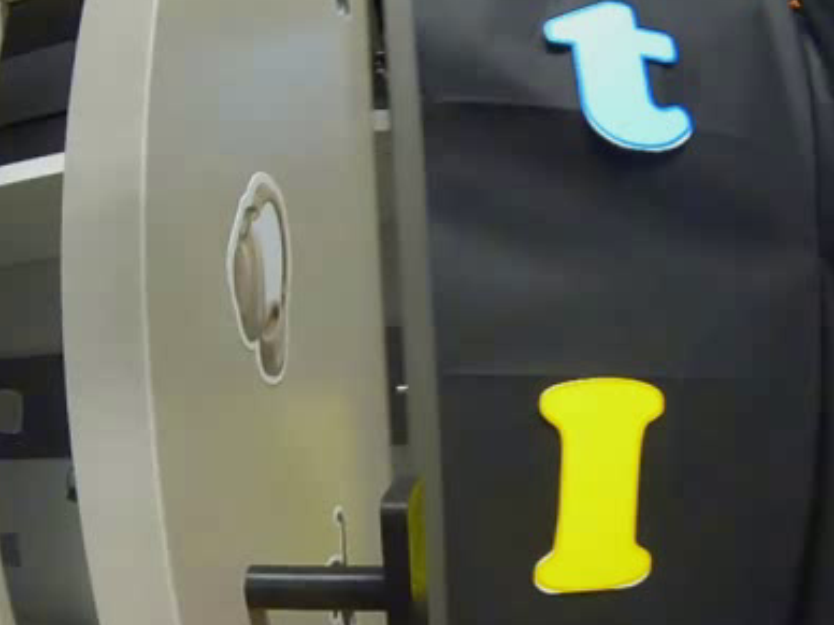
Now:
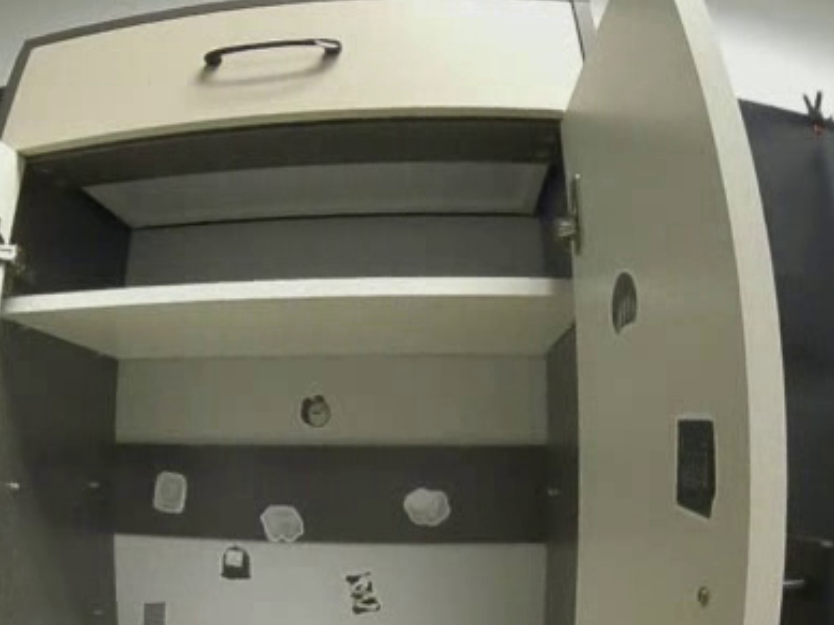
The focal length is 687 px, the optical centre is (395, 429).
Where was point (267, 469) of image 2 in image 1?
hidden
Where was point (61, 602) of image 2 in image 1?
out of view
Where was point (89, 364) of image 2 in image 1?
out of view
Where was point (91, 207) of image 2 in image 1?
out of view
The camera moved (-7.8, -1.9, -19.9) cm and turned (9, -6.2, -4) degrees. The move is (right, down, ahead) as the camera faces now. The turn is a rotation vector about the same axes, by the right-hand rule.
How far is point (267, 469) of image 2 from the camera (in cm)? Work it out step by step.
Same point in image 1: hidden, so can't triangulate
Estimated depth ≈ 82.8 cm
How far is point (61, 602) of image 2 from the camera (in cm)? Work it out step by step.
Same point in image 1: out of view, so can't triangulate
Estimated depth ≈ 67.8 cm
